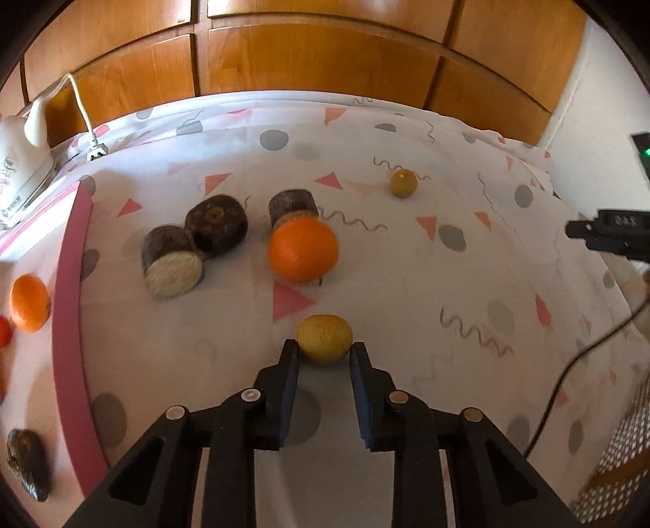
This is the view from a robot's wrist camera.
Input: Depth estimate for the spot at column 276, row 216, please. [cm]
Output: 15 centimetres or so.
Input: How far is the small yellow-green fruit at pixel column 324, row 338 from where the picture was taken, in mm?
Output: The small yellow-green fruit at pixel column 324, row 338 sits about 107 millimetres away.
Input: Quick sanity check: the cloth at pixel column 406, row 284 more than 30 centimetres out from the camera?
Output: no
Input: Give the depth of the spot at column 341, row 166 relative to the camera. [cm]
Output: Close to 23 centimetres.
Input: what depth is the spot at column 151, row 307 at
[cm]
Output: Close to 12 centimetres.
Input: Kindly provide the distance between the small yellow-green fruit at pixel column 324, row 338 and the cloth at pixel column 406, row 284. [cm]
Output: My estimate is 8 centimetres.
